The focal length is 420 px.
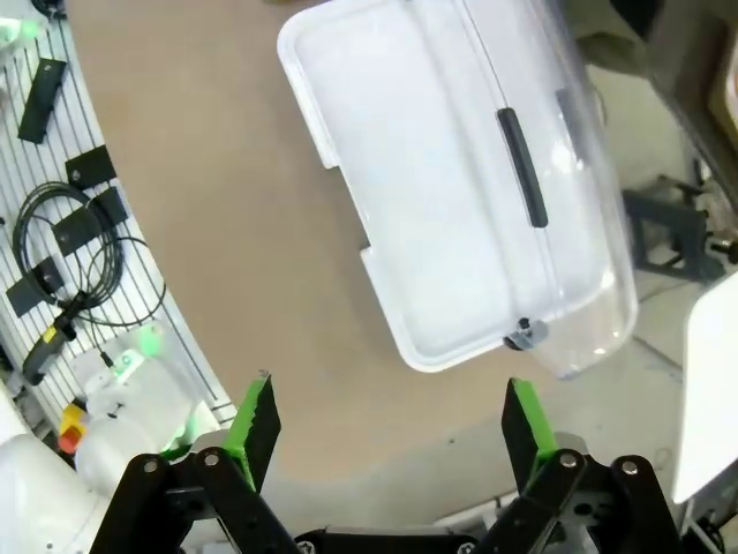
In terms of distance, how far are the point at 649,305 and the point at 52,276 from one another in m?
1.975

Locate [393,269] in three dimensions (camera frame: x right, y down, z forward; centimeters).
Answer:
(2.8, -2.0, 49.5)

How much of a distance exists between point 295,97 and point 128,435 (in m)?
0.488

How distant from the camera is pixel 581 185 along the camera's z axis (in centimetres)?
48.3

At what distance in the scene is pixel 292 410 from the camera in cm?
54.8

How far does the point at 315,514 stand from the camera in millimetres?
1625

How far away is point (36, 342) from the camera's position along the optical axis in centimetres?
62.6

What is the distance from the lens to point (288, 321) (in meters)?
0.512

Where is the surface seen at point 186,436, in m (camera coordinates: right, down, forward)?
(-0.339, 0.277, 0.689)

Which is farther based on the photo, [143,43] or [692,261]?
[692,261]

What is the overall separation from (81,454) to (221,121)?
1.527 feet

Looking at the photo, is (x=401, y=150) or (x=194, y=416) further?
(x=194, y=416)

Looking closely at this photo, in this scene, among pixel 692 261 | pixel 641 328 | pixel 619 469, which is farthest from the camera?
pixel 641 328

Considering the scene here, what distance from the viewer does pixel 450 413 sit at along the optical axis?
0.572 metres

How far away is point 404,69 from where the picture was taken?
433 mm

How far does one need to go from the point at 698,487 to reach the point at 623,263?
91.0 centimetres

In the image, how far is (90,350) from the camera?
636 millimetres

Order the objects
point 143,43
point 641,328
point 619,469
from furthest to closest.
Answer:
point 641,328, point 143,43, point 619,469

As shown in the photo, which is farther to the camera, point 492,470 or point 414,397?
point 492,470

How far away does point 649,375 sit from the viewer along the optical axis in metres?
1.603

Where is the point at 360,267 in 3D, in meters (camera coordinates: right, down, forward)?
(-0.012, -0.023, 0.501)

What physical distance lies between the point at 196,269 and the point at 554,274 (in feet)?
1.486

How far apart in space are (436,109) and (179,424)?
0.621 meters
